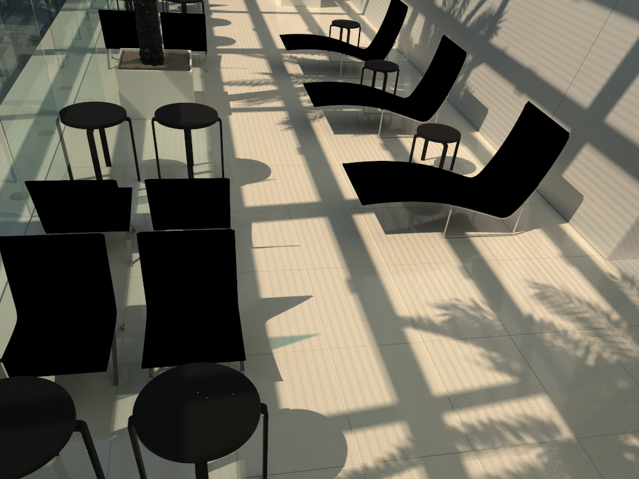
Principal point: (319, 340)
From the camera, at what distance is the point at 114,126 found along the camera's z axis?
7.41 metres

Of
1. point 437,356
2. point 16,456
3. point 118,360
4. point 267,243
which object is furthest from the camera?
point 267,243

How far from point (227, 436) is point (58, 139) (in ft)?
12.7

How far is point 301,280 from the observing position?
5.15 meters

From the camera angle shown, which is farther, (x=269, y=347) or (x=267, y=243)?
(x=267, y=243)

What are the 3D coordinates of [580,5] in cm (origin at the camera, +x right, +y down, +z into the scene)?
(314, -402, 653)

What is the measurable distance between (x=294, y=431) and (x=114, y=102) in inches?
259

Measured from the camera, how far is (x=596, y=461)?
3.85m

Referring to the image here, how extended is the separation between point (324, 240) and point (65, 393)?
3.38m

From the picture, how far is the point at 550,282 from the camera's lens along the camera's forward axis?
17.9 ft

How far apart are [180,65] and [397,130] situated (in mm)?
3225

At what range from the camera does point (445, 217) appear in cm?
626

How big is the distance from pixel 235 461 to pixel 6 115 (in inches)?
152

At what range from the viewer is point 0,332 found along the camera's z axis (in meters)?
4.34

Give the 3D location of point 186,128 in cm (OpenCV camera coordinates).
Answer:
(-140, -223, 573)

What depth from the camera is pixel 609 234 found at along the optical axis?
19.1ft

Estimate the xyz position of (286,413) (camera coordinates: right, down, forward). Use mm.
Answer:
(-238, 532, 3953)

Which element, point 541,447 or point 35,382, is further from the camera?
point 541,447

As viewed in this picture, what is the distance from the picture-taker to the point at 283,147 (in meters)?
7.34

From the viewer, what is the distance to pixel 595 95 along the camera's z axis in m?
6.19

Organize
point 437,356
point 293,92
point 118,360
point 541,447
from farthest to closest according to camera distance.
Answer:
1. point 293,92
2. point 437,356
3. point 118,360
4. point 541,447

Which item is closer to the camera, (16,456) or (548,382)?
(16,456)

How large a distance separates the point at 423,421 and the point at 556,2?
6146mm
